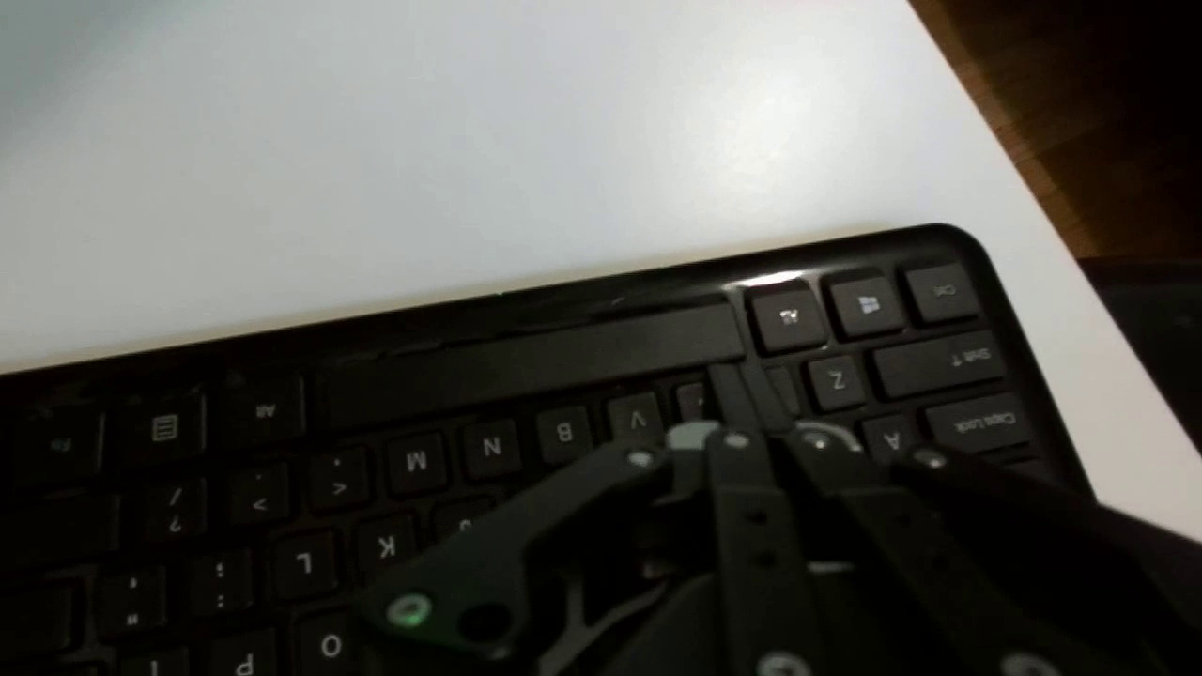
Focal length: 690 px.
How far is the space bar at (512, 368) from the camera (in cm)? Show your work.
True size ≈ 11.1 cm
Edge pixels: (326, 399), (738, 331)
Size in pixels = √((738 - 326)² + (399 - 331)²) = 418 px
Distance from the camera = focal length · true size / size in pixels = 690 · 11.1 / 418 = 18.3 cm
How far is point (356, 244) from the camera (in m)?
0.207
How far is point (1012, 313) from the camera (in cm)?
20.4
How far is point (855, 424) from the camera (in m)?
0.186
